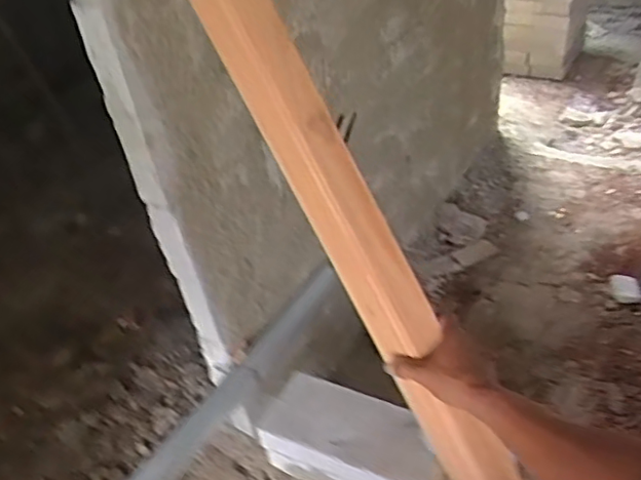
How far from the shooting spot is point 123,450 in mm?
1777

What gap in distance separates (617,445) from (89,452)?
1639 millimetres

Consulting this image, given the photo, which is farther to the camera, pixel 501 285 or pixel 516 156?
pixel 516 156

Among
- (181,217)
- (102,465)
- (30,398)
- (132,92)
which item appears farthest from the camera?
(30,398)

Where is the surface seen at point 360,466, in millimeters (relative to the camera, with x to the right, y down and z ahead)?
(92, 520, 1389)

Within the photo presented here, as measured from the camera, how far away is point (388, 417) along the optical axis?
1.482 metres

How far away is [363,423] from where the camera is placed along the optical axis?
1.478 meters

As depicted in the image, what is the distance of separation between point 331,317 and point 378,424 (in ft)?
1.489

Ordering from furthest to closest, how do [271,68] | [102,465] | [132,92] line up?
[102,465] > [132,92] > [271,68]

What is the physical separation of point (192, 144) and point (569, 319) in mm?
1286

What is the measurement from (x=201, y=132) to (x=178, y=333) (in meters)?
0.993

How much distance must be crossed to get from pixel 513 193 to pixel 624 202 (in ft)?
1.439

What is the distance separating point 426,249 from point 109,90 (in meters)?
1.428

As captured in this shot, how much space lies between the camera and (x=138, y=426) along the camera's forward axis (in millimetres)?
1841

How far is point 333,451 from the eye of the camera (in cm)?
142.5

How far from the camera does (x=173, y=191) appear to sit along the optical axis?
3.989 feet

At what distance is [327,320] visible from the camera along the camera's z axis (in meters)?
1.864

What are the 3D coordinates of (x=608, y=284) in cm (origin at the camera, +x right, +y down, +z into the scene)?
(93.7, 14.6, 190.8)

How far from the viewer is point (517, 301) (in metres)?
1.976

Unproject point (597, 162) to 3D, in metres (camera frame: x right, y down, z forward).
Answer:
(1.270, -0.356, 2.688)

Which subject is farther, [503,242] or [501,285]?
[503,242]

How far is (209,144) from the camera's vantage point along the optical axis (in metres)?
1.293

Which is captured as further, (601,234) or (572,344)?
(601,234)
